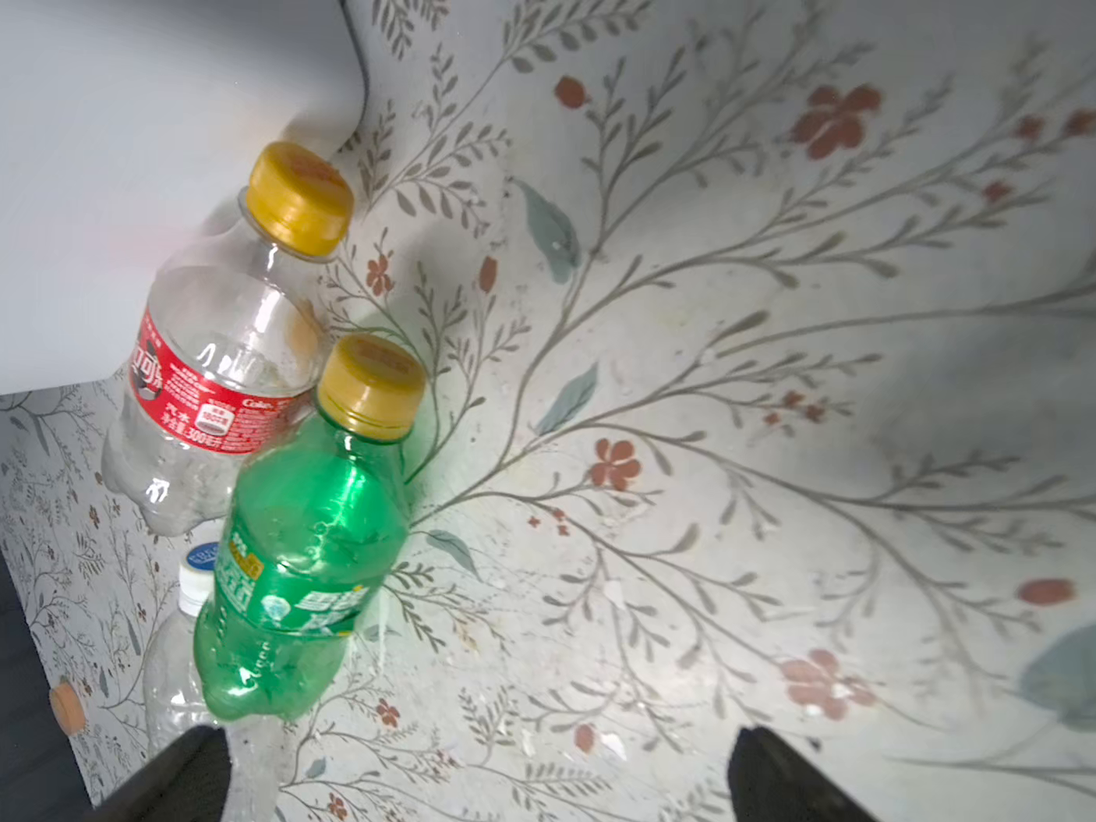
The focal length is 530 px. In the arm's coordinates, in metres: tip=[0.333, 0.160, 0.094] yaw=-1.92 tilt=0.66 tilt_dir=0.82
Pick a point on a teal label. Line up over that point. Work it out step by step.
Teal label: pixel (270, 596)
Spot straight below the gripper: (632, 578)
Gap right in the image ≈ -0.097 m
Gap up in the image ≈ -0.009 m
Image right, in the arm's axes = (cos(yaw), sin(yaw)) = (cos(-1.92), sin(-1.92)) = (-0.342, -0.940)
Image up, in the arm's axes = (-sin(yaw), cos(yaw)) = (0.940, -0.342)
Move = gap right * image right + gap up * image up = -0.097 * (-0.342, -0.940) + (-0.009) * (0.940, -0.342) = (0.025, 0.094) m
Target = tip + move = (0.333, 0.160) + (0.025, 0.094) = (0.358, 0.254) m
Length of the move = sqrt(0.025^2 + 0.094^2) = 0.097 m
Lined up already (within 0.02 m)? 0.097 >= 0.02, so no
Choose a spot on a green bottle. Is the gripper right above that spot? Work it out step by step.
Green bottle: pixel (317, 524)
Spot straight below the gripper: (632, 578)
Gap right in the image ≈ -0.083 m
Gap up in the image ≈ 0.014 m
Image right, in the arm's axes = (cos(yaw), sin(yaw)) = (cos(-1.92), sin(-1.92)) = (-0.342, -0.940)
Image up, in the arm's axes = (-sin(yaw), cos(yaw)) = (0.940, -0.342)
Move = gap right * image right + gap up * image up = -0.083 * (-0.342, -0.940) + 0.014 * (0.940, -0.342) = (0.042, 0.073) m
Target = tip + move = (0.333, 0.160) + (0.042, 0.073) = (0.375, 0.233) m
Length of the move = sqrt(0.042^2 + 0.073^2) = 0.084 m
Lined up (within 0.02 m)? 0.084 >= 0.02, so no
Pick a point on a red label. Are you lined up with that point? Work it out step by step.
Red label: pixel (213, 417)
Spot straight below the gripper: (632, 578)
Gap right in the image ≈ -0.130 m
Gap up in the image ≈ 0.041 m
Image right, in the arm's axes = (cos(yaw), sin(yaw)) = (cos(-1.92), sin(-1.92)) = (-0.342, -0.940)
Image up, in the arm's axes = (-sin(yaw), cos(yaw)) = (0.940, -0.342)
Move = gap right * image right + gap up * image up = -0.130 * (-0.342, -0.940) + 0.041 * (0.940, -0.342) = (0.083, 0.108) m
Target = tip + move = (0.333, 0.160) + (0.083, 0.108) = (0.416, 0.268) m
Length of the move = sqrt(0.083^2 + 0.108^2) = 0.136 m
Lined up (within 0.02 m)? 0.136 >= 0.02, so no
